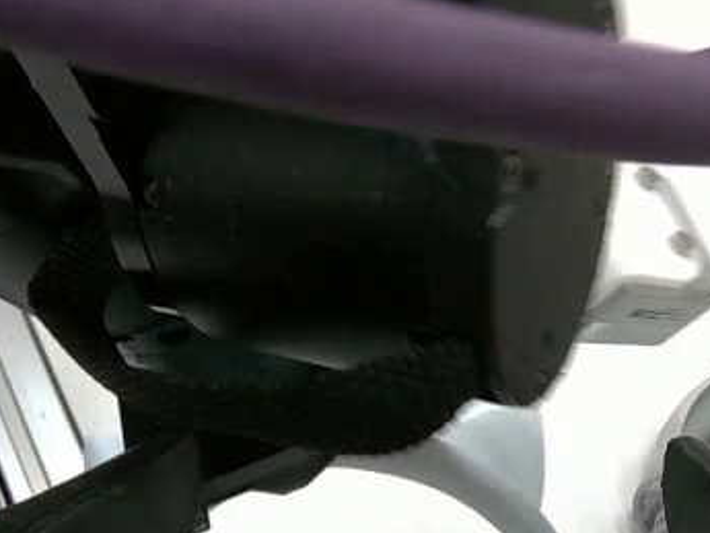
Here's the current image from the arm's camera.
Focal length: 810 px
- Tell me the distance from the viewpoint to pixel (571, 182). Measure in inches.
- 3.9 inches
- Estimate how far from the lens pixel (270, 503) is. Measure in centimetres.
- 41.7 centimetres
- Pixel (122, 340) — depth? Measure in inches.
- 5.0 inches
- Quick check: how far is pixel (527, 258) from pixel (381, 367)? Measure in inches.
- 0.9 inches
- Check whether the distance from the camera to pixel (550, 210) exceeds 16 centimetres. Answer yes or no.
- no
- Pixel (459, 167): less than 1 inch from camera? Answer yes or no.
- no
